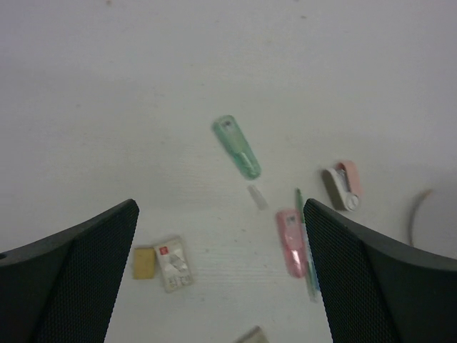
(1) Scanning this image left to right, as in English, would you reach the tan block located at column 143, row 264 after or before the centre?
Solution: Before
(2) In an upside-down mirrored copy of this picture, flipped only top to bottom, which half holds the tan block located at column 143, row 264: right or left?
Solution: Left
